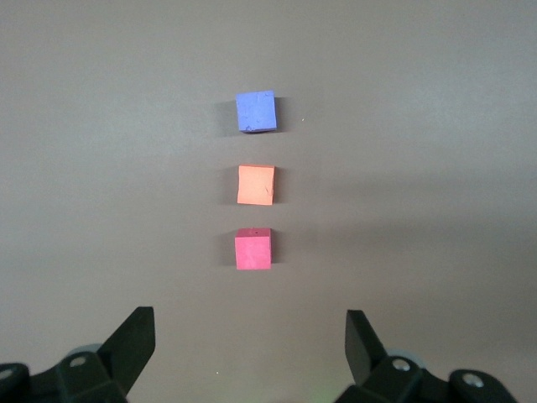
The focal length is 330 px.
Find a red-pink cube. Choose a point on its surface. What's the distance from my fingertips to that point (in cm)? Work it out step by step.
Where the fingertips would meet: at (250, 328), depth ≈ 16.4 cm
Red-pink cube: at (252, 241), depth ≈ 56.2 cm
Ahead = object depth − fingertip depth = 56.2 − 16.4 = 39.8 cm
Right of the fingertips ≈ -2.1 cm
Down from the fingertips ≈ 0.0 cm
Distance = √(ahead² + right² + down²) = √(39.8² + (-2.1)² + 0.0²) = 39.9 cm
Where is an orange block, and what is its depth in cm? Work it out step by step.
Pixel: (256, 178)
Edges: (254, 204), (256, 166)
Span in the image = √((256 − 254)² + (204 − 166)²) = 38 px
Real span ≈ 6.5 cm
Depth = focal length × real span ÷ span in the image = 330 × 6.5 ÷ 38 = 56.4 cm
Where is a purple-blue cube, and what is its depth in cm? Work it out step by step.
Pixel: (256, 109)
Edges: (254, 92), (258, 131)
Span in the image = √((258 − 254)² + (131 − 92)²) = 39 px
Real span ≈ 6.1 cm
Depth = focal length × real span ÷ span in the image = 330 × 6.1 ÷ 39 = 51.6 cm
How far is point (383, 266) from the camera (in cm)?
62.5
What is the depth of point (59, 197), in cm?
61.3
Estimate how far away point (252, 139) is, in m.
0.590
